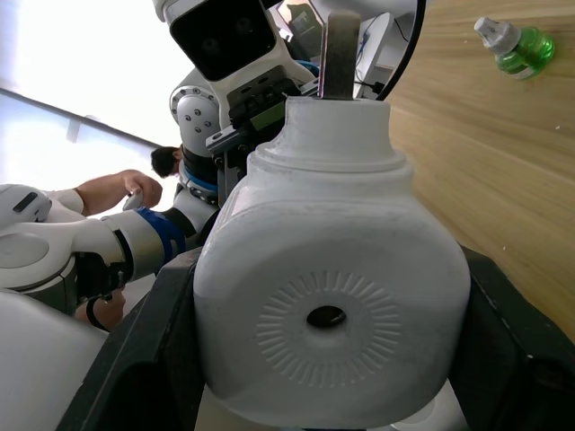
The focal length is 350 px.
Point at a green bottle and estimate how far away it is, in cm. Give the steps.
Position in the image: (524, 51)
Edge pixels: (483, 44), (550, 58)
Size in the image = sqrt((550 - 483)^2 + (58 - 44)^2) = 68 px
Actual size ≈ 6.4 cm
Distance = focal length * actual size / size in the image = 350 * 6.4 / 68 = 32.9 cm
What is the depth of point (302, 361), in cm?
7.5
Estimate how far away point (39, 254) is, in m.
0.258
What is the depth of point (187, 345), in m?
0.069
